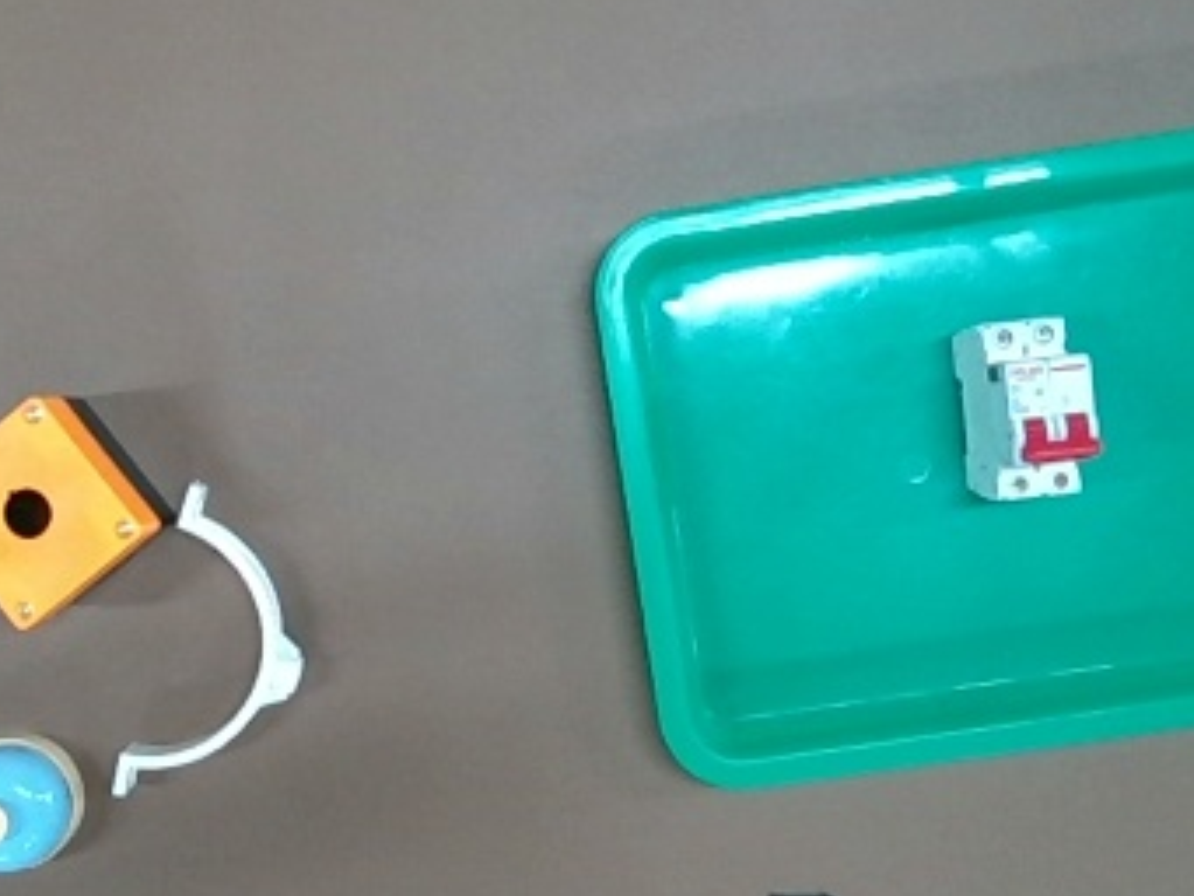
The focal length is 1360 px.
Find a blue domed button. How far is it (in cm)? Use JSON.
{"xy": [15, 792], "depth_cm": 62.5}
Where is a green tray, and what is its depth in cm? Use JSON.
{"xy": [849, 617], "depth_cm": 63.7}
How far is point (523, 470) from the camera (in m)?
0.65
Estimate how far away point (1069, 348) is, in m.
0.63
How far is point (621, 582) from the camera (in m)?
0.64
